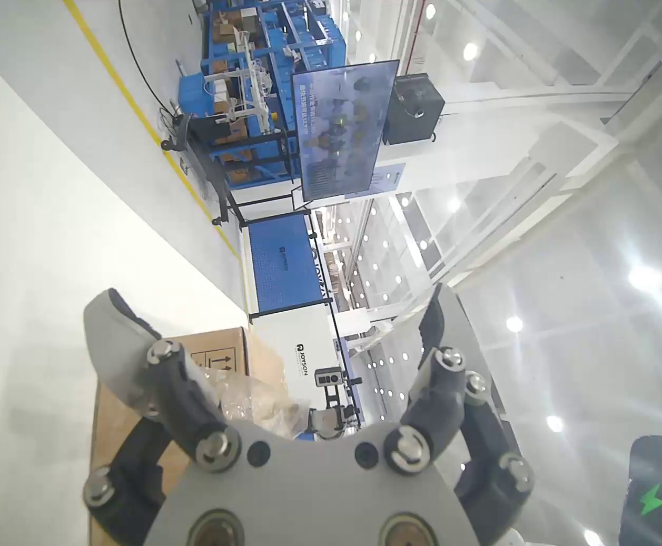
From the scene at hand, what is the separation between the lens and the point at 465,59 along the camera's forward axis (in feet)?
12.600

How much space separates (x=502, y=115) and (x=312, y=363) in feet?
13.310

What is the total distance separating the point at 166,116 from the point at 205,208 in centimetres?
81.6

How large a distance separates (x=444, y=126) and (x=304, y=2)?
316.3cm

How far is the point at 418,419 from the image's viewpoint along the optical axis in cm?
6.8

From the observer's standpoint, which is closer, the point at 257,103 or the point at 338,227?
the point at 257,103

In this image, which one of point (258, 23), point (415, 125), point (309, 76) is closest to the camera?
point (309, 76)

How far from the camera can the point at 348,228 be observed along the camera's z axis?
603.3 centimetres

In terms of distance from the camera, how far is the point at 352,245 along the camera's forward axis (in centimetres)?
614.3

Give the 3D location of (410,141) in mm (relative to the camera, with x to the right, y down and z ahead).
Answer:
(1019, -1686, 3275)

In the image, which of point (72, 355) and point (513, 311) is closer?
point (72, 355)

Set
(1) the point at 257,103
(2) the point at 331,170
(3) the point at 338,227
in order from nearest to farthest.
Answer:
(1) the point at 257,103, (2) the point at 331,170, (3) the point at 338,227

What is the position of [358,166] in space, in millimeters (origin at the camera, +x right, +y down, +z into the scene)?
(299, -1148, 2735)

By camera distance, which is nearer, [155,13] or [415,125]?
[155,13]

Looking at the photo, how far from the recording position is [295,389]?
2930 mm

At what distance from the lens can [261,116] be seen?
2295 mm

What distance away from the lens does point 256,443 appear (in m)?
0.058

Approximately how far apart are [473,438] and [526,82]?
16.182ft

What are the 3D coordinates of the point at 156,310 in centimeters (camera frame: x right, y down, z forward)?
(-27.3, 5.8, 37.1)

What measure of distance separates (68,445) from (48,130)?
31.3 cm

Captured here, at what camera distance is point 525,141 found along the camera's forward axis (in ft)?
11.907

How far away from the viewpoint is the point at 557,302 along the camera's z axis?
12.814 feet

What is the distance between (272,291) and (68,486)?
3.263 meters
